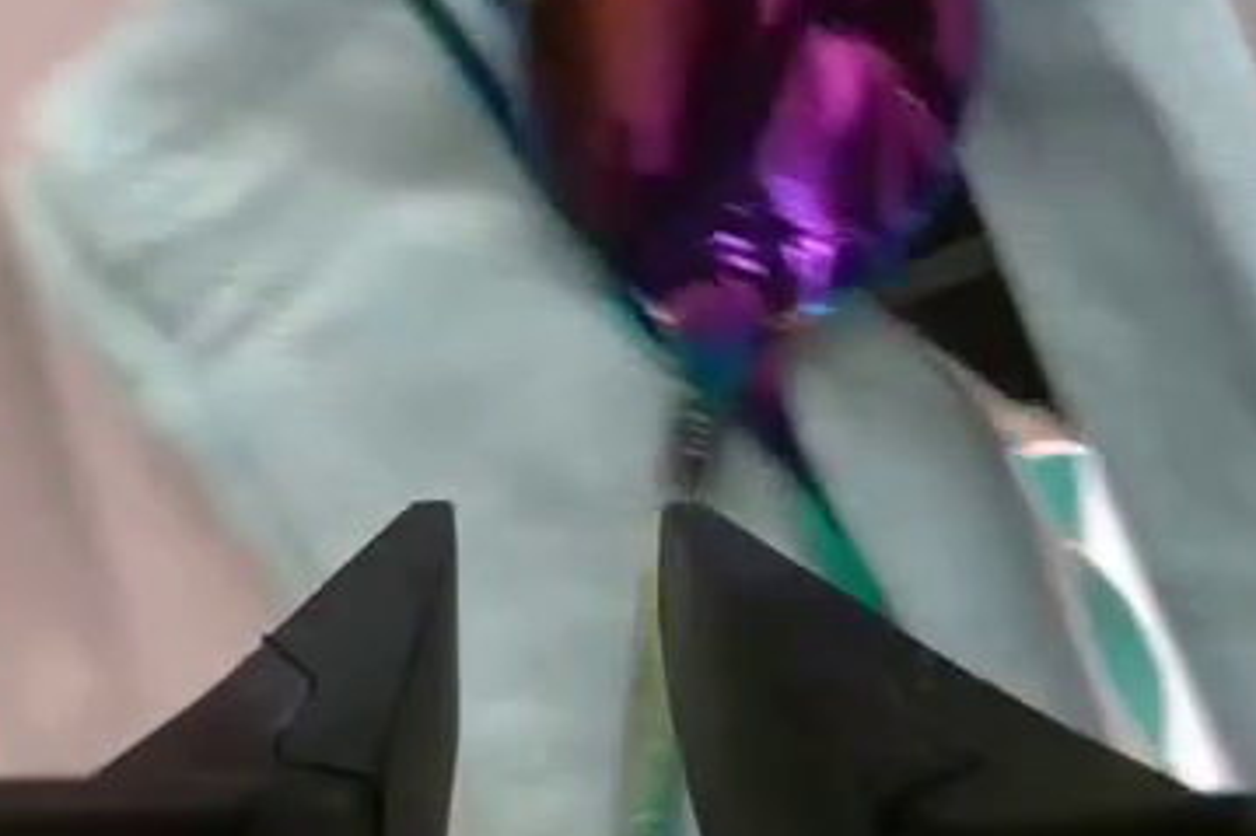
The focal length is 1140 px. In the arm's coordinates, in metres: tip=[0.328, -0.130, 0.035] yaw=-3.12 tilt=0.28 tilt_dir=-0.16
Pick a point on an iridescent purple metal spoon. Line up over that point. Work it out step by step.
Iridescent purple metal spoon: pixel (764, 26)
Spot straight below the gripper: (622, 454)
Error right in the image: about 0.013 m
Error up in the image: about 0.050 m
Image right, in the arm's axes = (cos(yaw), sin(yaw)) = (cos(-3.12), sin(-3.12)) = (-1.000, -0.022)
Image up, in the arm's axes = (-sin(yaw), cos(yaw)) = (0.022, -1.000)
Move = error right * image right + error up * image up = 0.013 * (-1.000, -0.022) + 0.050 * (0.022, -1.000) = (-0.012, -0.050) m
Goal = tip + move = (0.328, -0.130) + (-0.012, -0.050) = (0.316, -0.180) m
Distance to move = sqrt((-0.012)^2 + (-0.050)^2) = 0.051 m
Already lined up (within 0.02 m)? 0.051 >= 0.02, so no
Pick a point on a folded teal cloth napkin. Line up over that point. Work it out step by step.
Folded teal cloth napkin: pixel (274, 327)
Spot straight below the gripper: (622, 454)
Error right in the image: about -0.045 m
Error up in the image: about 0.013 m
Image right, in the arm's axes = (cos(yaw), sin(yaw)) = (cos(-3.12), sin(-3.12)) = (-1.000, -0.022)
Image up, in the arm's axes = (-sin(yaw), cos(yaw)) = (0.022, -1.000)
Move = error right * image right + error up * image up = -0.045 * (-1.000, -0.022) + 0.013 * (0.022, -1.000) = (0.045, -0.012) m
Goal = tip + move = (0.328, -0.130) + (0.045, -0.012) = (0.373, -0.142) m
Distance to move = sqrt(0.045^2 + (-0.012)^2) = 0.047 m
Already lined up (within 0.02 m)? 0.047 >= 0.02, so no
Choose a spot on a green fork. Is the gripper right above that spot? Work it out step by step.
Green fork: pixel (470, 57)
Spot straight below the gripper: (622, 454)
Error right in the image: about -0.019 m
Error up in the image: about 0.046 m
Image right, in the arm's axes = (cos(yaw), sin(yaw)) = (cos(-3.12), sin(-3.12)) = (-1.000, -0.022)
Image up, in the arm's axes = (-sin(yaw), cos(yaw)) = (0.022, -1.000)
Move = error right * image right + error up * image up = -0.019 * (-1.000, -0.022) + 0.046 * (0.022, -1.000) = (0.020, -0.046) m
Goal = tip + move = (0.328, -0.130) + (0.020, -0.046) = (0.348, -0.176) m
Distance to move = sqrt(0.020^2 + (-0.046)^2) = 0.050 m
Lined up (within 0.02 m)? 0.050 >= 0.02, so no
